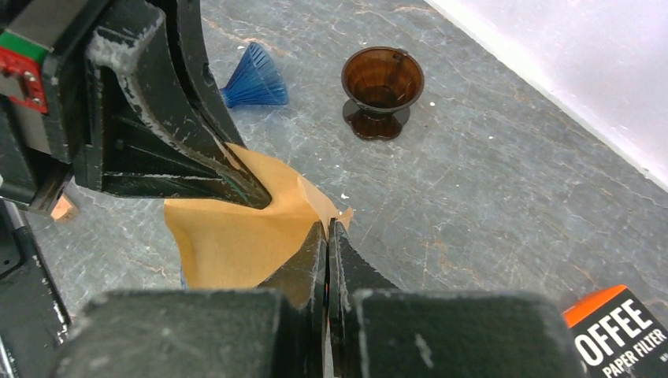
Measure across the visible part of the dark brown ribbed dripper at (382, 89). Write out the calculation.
Physical size ≈ 12.3 cm
Edge pixels: (382, 46), (382, 138)
Size in pixels = 138 − 46 = 92 px
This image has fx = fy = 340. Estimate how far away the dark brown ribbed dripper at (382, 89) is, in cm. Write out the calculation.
Distance from the camera = focal length × physical size ÷ size in pixels = 340 × 12.3 ÷ 92 = 45.5 cm
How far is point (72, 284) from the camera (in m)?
0.41
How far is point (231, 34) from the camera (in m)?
0.57
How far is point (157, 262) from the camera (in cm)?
42.1
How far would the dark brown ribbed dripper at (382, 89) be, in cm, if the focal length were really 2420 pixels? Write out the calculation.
Distance from the camera = focal length × physical size ÷ size in pixels = 2420 × 12.3 ÷ 92 = 323.5 cm
